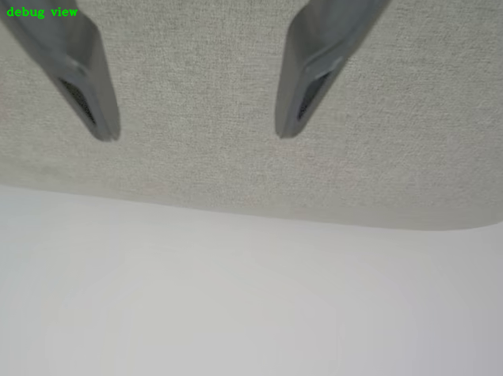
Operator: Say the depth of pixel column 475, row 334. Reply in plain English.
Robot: Pixel column 475, row 334 sits about 25.5 inches away.
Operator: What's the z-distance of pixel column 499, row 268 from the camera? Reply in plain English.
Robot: The camera is 27.8 inches from pixel column 499, row 268.
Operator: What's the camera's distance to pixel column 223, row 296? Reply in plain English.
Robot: I'd estimate 25.3 inches.
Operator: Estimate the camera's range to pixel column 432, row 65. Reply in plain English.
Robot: Estimated at 11.1 inches.
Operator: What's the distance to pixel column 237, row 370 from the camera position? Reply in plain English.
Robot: 23.0 inches, roughly.
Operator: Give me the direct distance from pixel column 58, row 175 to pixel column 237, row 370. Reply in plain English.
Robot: Approximately 15.1 inches.
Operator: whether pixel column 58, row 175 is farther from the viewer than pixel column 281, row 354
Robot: nope
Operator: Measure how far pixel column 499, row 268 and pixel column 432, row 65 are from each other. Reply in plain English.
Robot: I get 22.0 inches.
